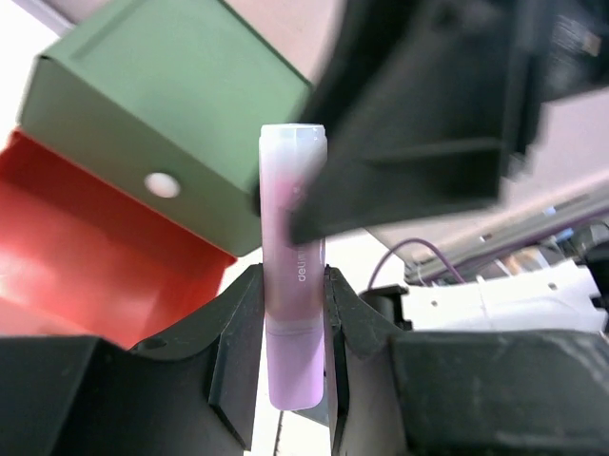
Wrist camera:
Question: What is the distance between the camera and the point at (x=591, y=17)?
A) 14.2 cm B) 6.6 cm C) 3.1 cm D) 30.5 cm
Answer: A

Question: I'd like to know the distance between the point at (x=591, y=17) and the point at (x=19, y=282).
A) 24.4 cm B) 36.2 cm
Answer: B

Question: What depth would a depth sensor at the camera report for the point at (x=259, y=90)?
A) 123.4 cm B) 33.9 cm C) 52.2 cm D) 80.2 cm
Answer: B

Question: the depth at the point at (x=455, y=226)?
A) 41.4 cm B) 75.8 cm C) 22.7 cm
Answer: B

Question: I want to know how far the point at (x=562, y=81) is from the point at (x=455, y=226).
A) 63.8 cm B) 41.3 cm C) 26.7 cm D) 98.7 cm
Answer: A

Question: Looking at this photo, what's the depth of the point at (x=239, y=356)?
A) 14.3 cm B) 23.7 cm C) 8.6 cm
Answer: C

